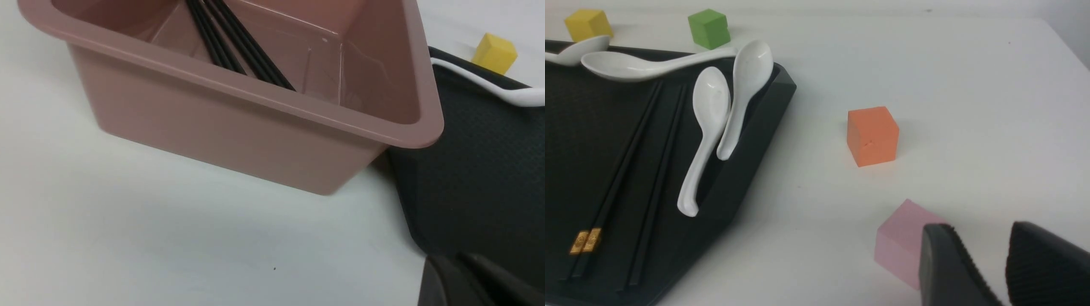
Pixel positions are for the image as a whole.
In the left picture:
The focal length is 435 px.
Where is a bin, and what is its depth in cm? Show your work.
Pixel: (244, 125)
Opposite edges: (87, 97), (438, 97)
Apparent size = 438 − 87 = 351 px
True size ≈ 20.5 cm
Depth = focal length × true size ÷ apparent size = 435 × 20.5 ÷ 351 = 25.4 cm
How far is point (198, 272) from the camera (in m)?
0.237
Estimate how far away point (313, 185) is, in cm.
29.4
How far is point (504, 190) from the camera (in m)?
0.368
